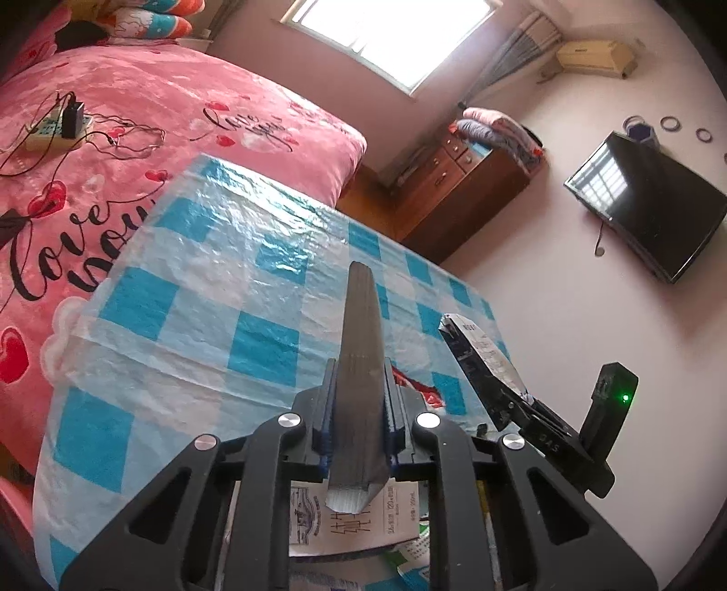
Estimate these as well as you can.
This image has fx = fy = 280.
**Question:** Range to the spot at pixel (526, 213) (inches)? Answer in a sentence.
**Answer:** The spot at pixel (526, 213) is at a depth of 47.8 inches.

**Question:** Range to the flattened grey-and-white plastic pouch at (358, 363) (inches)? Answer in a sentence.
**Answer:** The flattened grey-and-white plastic pouch at (358, 363) is at a depth of 4.3 inches.

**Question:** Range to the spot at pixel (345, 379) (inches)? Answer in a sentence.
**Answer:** The spot at pixel (345, 379) is at a depth of 4.1 inches.

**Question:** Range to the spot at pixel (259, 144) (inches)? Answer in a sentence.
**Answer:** The spot at pixel (259, 144) is at a depth of 23.2 inches.

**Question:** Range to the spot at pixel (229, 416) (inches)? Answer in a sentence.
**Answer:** The spot at pixel (229, 416) is at a depth of 6.4 inches.

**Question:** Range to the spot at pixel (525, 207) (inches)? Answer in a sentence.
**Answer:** The spot at pixel (525, 207) is at a depth of 48.8 inches.

